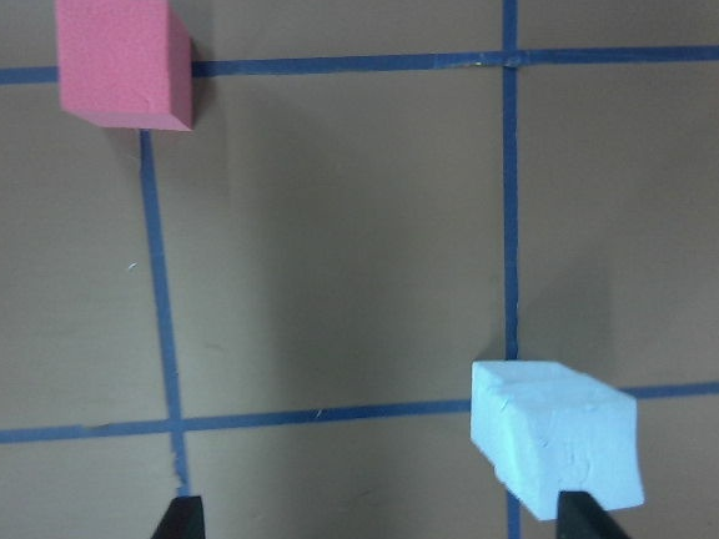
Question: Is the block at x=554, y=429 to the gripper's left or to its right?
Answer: Right

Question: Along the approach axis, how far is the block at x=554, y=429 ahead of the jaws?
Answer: About 0.144 m

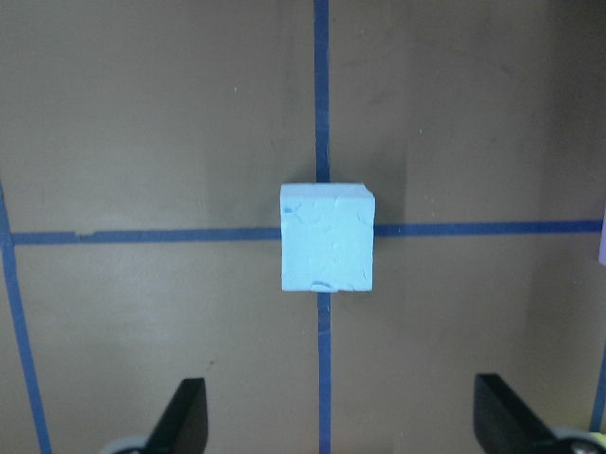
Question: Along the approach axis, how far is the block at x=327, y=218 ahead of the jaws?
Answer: About 0.119 m

